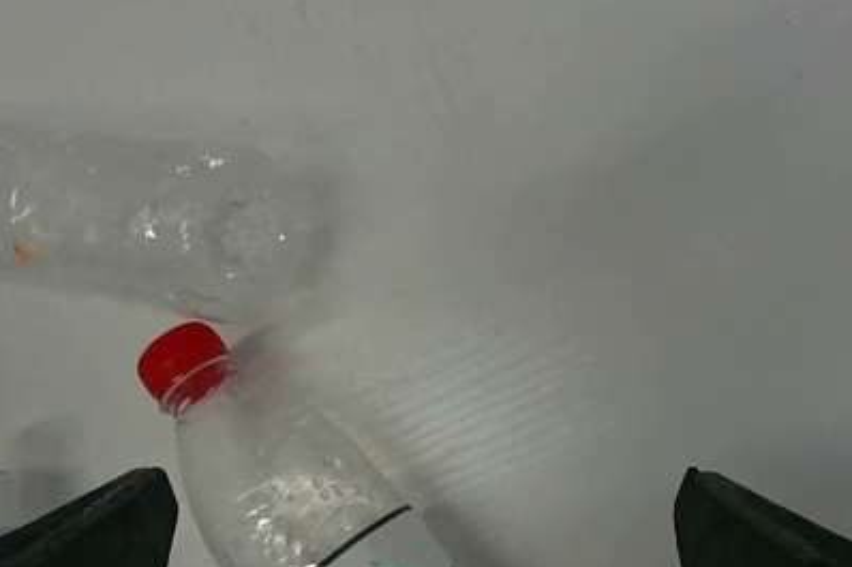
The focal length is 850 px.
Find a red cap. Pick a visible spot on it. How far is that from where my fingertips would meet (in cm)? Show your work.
Where the fingertips would meet: pixel (418, 485), depth ~ 14.9 cm
Red cap: pixel (191, 354), depth ~ 29.7 cm
Ahead = object depth - fingertip depth = 29.7 - 14.9 = 14.8 cm
Right of the fingertips ~ -8.0 cm
Down from the fingertips ~ -2.5 cm
Total distance = sqrt(ahead**2 + right**2 + down**2) = sqrt(14.8**2 + (-8.0)**2 + (-2.5)**2) = 17.0 cm
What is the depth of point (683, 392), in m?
0.29
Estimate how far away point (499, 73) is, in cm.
31.7
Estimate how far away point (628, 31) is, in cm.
30.7
